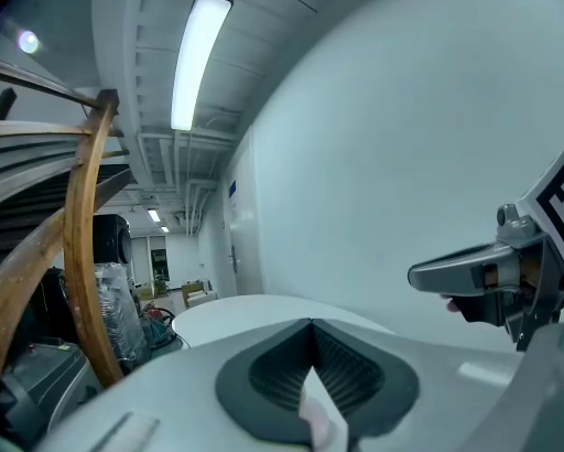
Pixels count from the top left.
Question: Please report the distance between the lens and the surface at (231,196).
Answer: 1.85 m

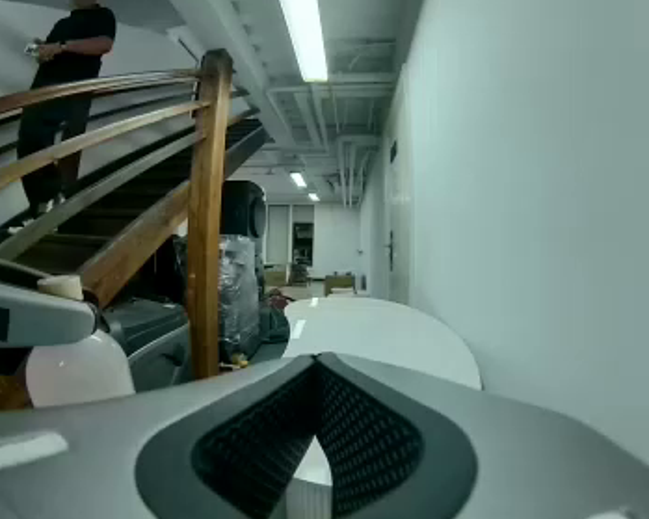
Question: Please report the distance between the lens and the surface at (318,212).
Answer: 4.41 m

